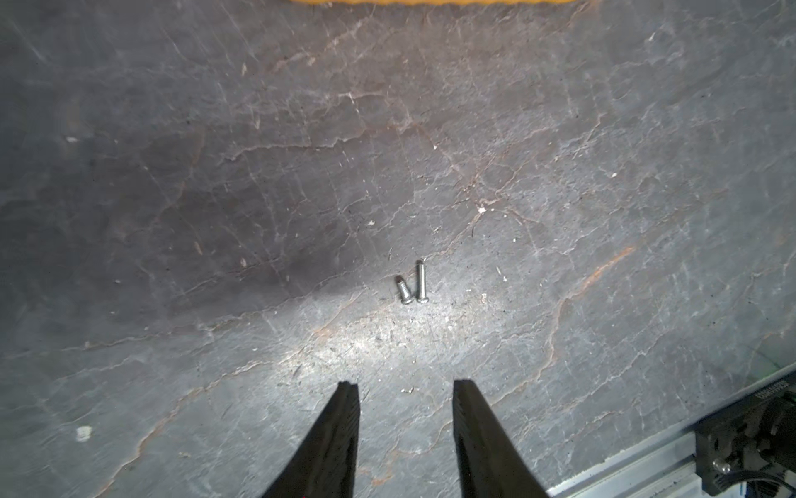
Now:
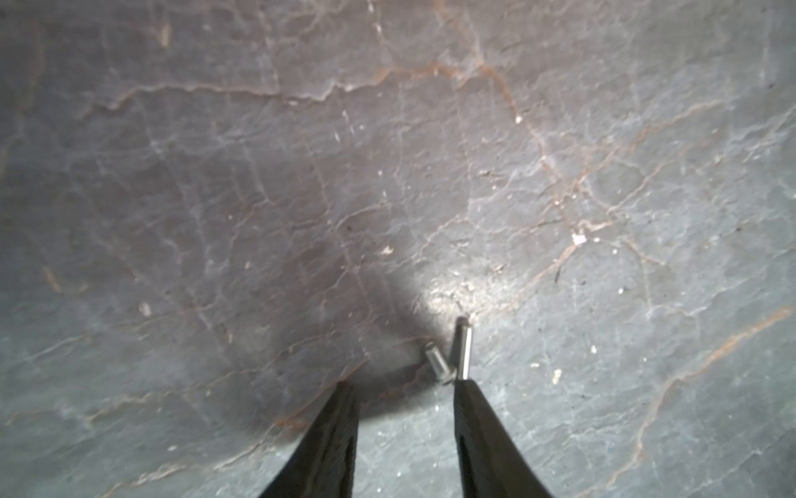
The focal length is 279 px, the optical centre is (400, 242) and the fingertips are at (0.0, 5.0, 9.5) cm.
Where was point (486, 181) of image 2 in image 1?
[421, 181]
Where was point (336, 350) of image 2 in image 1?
[347, 283]
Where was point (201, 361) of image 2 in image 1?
[272, 292]
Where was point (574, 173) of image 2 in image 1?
[471, 173]
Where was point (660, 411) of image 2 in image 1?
[560, 322]
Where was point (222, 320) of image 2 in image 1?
[283, 267]
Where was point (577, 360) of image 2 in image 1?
[495, 286]
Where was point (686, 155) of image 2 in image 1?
[536, 158]
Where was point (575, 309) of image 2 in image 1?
[487, 253]
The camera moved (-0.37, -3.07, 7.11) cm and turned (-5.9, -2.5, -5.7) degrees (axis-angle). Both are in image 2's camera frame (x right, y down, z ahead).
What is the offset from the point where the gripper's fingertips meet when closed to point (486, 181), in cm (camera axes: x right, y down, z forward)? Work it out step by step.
In image 1: (421, 181)
Lens distortion: small
Without the rotation = (421, 181) rotated by (5.9, 2.5, 5.7) degrees = (442, 153)
Disparity in x = 442 - 486 = -44 px
Pixels from centre = 442 - 400 = 42 px
Depth = (focal length * move right - pixels from centre * move ahead) / disparity = (279 * (-0.37) - 42 * 7.11) / (-44) = (-103.23 - 298.62) / (-44) = -401.85 / (-44) = 9.1 cm
Right of the camera = (x - centre x) * depth / focal length = (486 - 400) * 9.1 / 279 = 2.8 cm
Down from the camera = (y - centre y) * depth / focal length = (181 - 242) * 9.1 / 279 = -2.0 cm
Offset = (right, down, depth) - fingertips = (2.8, -2.0, 9.1) - (0.0, 5.0, 9.5) = (2.8, -7.0, -0.4) cm
If I closed now, would that point be between the fingertips? no
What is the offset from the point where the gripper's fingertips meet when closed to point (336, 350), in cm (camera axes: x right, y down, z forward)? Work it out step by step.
In image 1: (347, 283)
Lens distortion: small
Without the rotation = (347, 283) rotated by (5.9, 2.5, 5.7) degrees = (358, 249)
Disparity in y = 249 - 350 = -101 px
Pixels from centre = 249 - 242 = 7 px
Depth = (focal length * move down - pixels from centre * move ahead) / disparity = (279 * (-3.07) - 7 * 7.11) / (-101) = (-856.53 - 49.77) / (-101) = -906.3 / (-101) = 9.0 cm
Right of the camera ≈ -2.1 cm
Down from the camera ≈ 3.3 cm
Offset = (right, down, depth) - fingertips = (-2.1, 3.3, 9.0) - (0.0, 5.0, 9.5) = (-2.1, -1.7, -0.5) cm
If I closed now, would that point be between the fingertips? no
